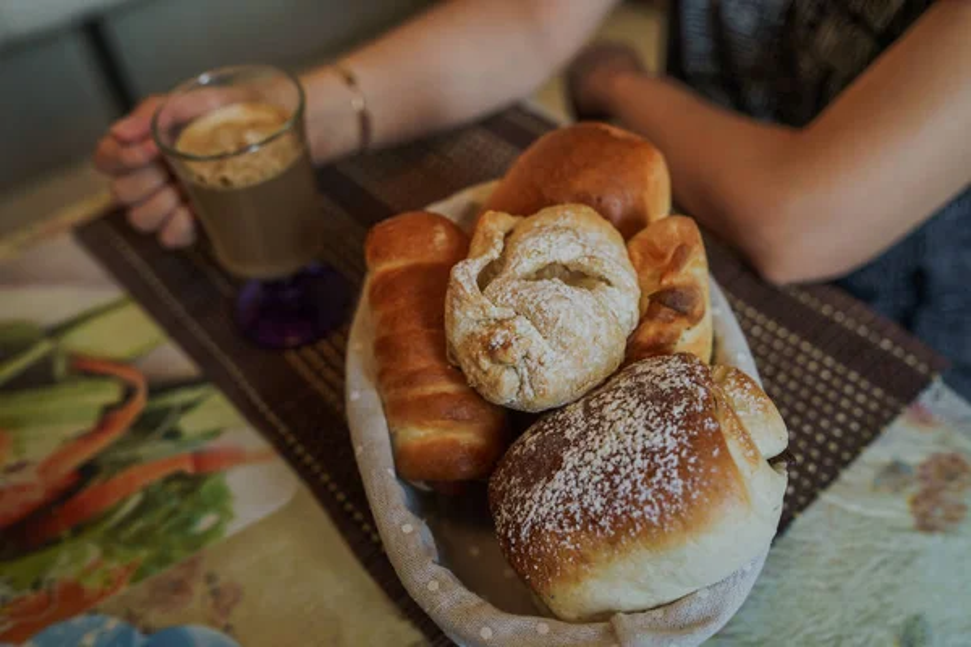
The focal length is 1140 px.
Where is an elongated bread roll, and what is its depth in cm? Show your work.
Pixel: (421, 358)
Edges: (398, 215), (450, 481)
Span in the image = √((450 - 398)² + (481 - 215)²) = 271 px
True span ≈ 10.5 cm
Distance = focal length · true span / span in the image = 1140 · 10.5 / 271 = 44.2 cm
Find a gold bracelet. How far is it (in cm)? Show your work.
Pixel: (356, 104)
Edges: (343, 63), (369, 148)
Span in the image = √((369 - 343)² + (148 - 63)²) = 89 px
True span ≈ 4.9 cm
Distance = focal length · true span / span in the image = 1140 · 4.9 / 89 = 62.8 cm
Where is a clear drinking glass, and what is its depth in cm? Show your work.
Pixel: (256, 198)
Edges: (211, 71), (305, 340)
Span in the image = √((305 - 211)² + (340 - 71)²) = 285 px
True span ≈ 13.8 cm
Distance = focal length · true span / span in the image = 1140 · 13.8 / 285 = 55.2 cm
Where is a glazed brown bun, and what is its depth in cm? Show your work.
Pixel: (641, 490)
Edges: (508, 562), (777, 416)
Span in the image = √((777 - 508)² + (562 - 416)²) = 306 px
True span ≈ 10.6 cm
Distance = focal length · true span / span in the image = 1140 · 10.6 / 306 = 39.5 cm
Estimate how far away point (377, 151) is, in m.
0.660
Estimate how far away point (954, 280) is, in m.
0.592
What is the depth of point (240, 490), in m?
0.513
